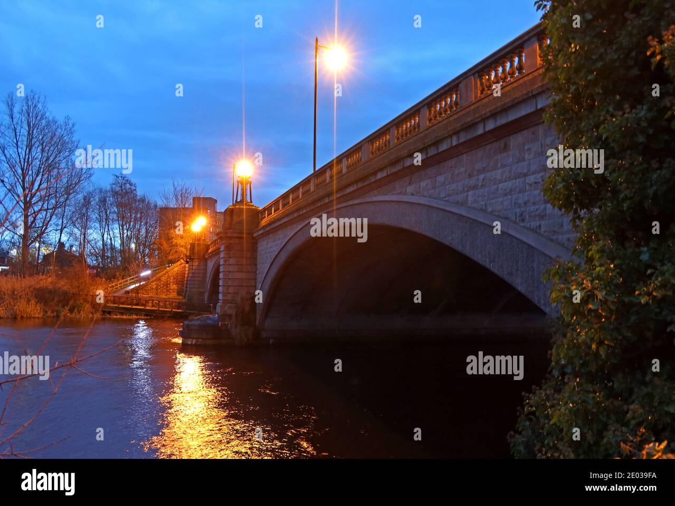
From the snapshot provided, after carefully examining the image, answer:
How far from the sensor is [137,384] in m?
14.9

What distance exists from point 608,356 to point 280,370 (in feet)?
46.6

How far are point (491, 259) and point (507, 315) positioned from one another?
2096 cm

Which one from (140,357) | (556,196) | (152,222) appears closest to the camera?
(556,196)

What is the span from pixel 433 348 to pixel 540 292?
17.9 m

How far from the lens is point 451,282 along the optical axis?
2158cm

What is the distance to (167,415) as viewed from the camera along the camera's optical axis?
1175 centimetres

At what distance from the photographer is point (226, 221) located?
2445 centimetres

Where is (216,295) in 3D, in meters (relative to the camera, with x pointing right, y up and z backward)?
(-9.79, -3.40, -43.46)

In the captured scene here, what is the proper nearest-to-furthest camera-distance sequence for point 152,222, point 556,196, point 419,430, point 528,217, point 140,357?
point 556,196 < point 528,217 < point 419,430 < point 140,357 < point 152,222

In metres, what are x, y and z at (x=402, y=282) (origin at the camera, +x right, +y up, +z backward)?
(2.63, -1.19, -21.74)

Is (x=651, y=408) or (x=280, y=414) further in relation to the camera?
(x=280, y=414)

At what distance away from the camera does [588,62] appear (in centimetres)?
416

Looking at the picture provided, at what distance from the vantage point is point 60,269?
36296mm

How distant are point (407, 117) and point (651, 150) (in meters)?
6.80

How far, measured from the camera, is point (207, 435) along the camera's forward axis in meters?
10.3

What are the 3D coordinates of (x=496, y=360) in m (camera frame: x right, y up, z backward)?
(6.80, -4.59, -23.01)

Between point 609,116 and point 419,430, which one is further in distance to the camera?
point 419,430

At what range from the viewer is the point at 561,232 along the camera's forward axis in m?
5.74

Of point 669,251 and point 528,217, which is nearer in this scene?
point 669,251

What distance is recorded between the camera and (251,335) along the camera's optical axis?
2249 cm

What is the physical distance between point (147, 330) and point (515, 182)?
26364 millimetres

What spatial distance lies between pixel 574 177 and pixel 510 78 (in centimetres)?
341
